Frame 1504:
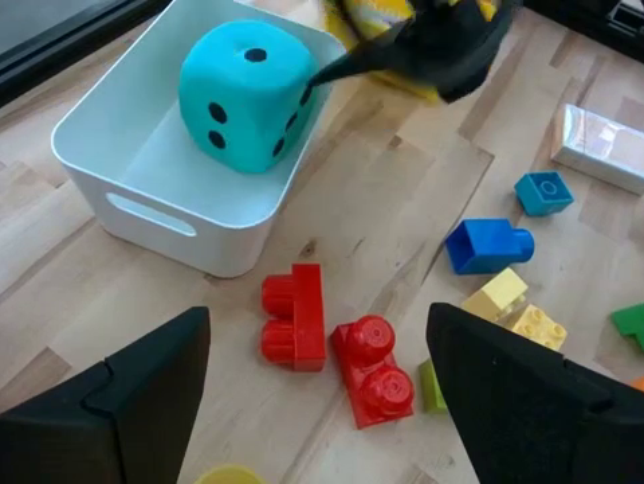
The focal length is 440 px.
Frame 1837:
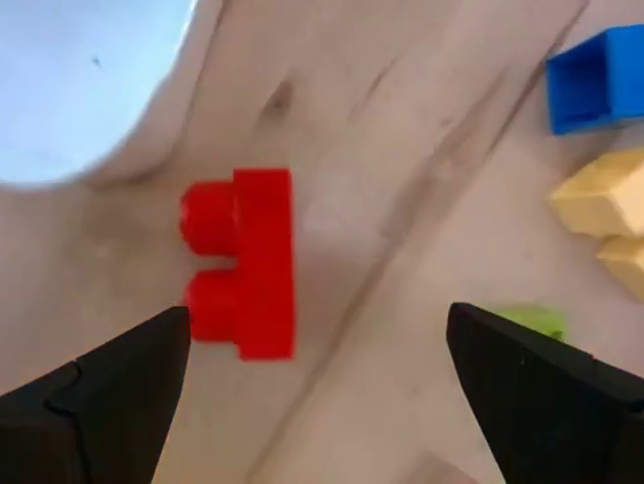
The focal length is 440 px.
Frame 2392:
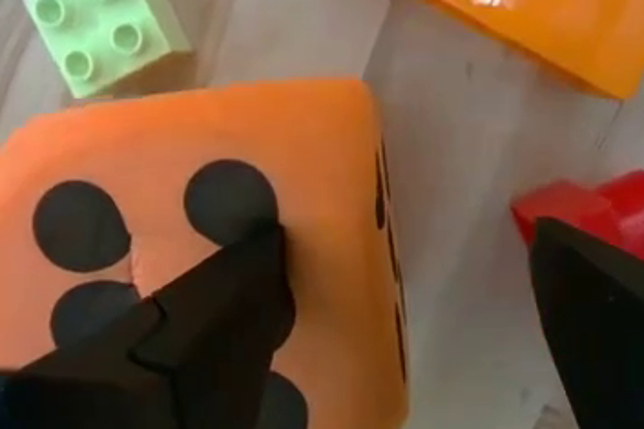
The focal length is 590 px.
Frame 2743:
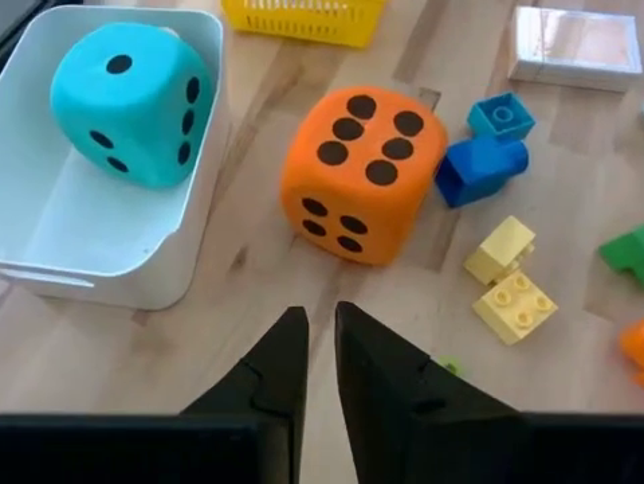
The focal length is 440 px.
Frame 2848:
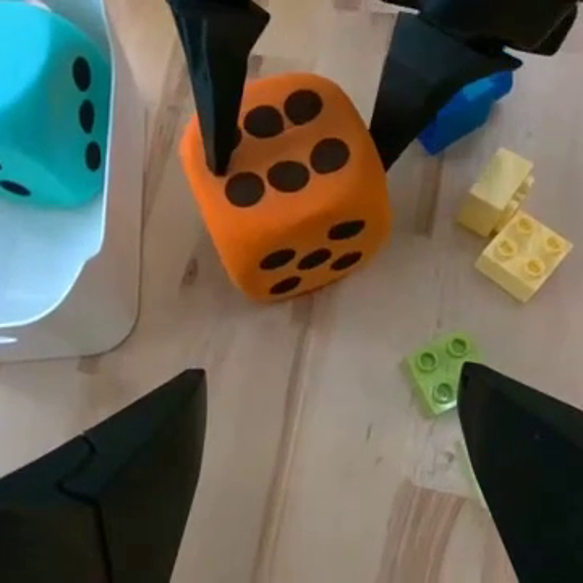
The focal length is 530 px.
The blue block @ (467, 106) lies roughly 0.223 m from the fingertips.
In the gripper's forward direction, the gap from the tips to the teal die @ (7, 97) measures 0.162 m.
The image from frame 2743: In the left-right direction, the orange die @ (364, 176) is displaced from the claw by 0.033 m right.
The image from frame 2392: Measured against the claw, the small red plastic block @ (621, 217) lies right.
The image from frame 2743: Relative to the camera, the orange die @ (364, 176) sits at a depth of 0.224 m.
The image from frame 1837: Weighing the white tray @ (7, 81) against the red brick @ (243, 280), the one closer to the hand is the red brick.
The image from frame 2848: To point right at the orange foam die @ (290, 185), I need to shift 0.009 m left and 0.025 m up.
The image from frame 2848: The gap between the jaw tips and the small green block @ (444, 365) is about 0.148 m.
